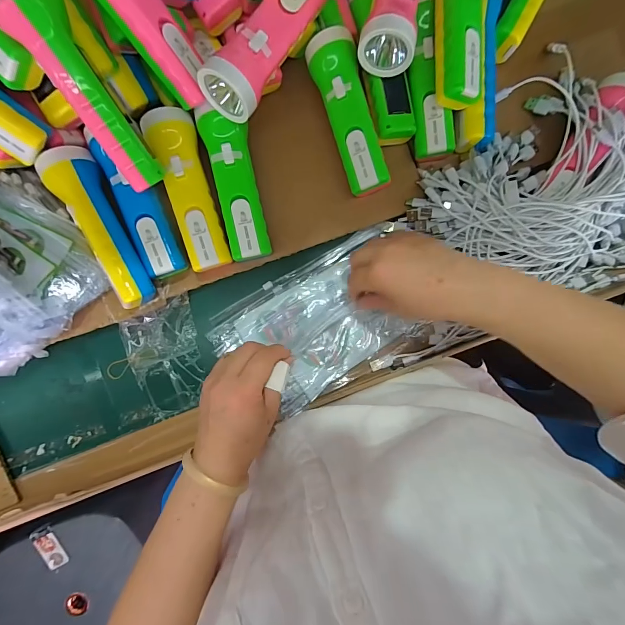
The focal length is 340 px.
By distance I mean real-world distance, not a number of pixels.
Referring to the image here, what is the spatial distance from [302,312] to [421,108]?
0.258m

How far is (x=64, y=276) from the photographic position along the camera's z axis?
0.352 metres

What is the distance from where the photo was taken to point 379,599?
0.639 ft

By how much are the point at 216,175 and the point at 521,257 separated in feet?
1.152

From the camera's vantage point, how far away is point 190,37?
1.101 feet

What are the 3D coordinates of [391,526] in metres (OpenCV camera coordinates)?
(0.050, 0.136, 0.217)

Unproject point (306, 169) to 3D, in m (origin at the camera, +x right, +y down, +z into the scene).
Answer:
(-0.007, -0.161, 0.384)

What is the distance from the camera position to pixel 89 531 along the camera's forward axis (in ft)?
2.213

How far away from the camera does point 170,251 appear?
1.190 feet

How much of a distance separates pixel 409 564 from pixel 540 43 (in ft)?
1.802

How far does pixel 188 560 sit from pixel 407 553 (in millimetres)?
197

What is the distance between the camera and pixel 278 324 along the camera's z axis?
1.305ft

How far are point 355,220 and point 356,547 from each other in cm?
31.2

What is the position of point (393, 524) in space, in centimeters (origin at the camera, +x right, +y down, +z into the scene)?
(5.2, 13.5, 21.8)

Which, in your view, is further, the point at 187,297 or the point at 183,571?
the point at 187,297

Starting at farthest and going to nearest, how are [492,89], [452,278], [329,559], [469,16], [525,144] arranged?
[525,144] → [492,89] → [469,16] → [452,278] → [329,559]

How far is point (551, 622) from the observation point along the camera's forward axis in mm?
153

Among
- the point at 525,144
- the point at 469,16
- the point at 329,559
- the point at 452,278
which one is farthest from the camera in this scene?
the point at 525,144

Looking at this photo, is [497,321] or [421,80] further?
[421,80]

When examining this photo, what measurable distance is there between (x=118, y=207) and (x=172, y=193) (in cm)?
5.7

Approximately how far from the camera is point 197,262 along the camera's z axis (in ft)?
1.172

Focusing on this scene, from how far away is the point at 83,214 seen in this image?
337 millimetres

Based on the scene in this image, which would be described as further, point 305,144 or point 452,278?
point 305,144
